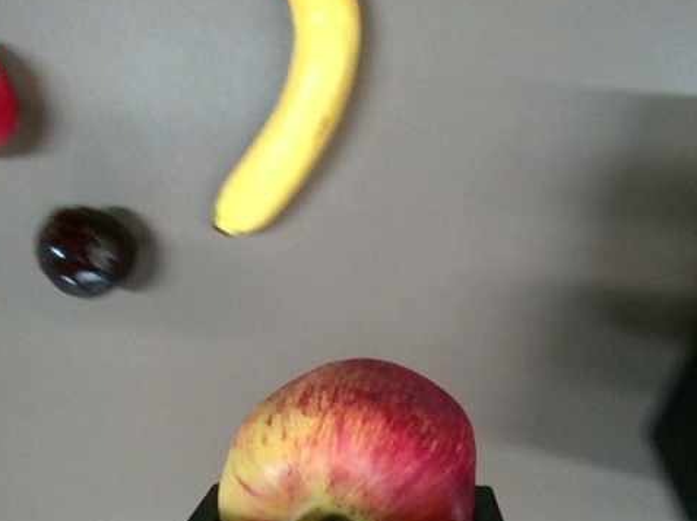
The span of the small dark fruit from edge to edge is 6.1 centimeters.
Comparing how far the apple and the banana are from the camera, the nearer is the apple.
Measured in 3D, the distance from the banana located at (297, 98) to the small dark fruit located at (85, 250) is 16.8 centimeters.
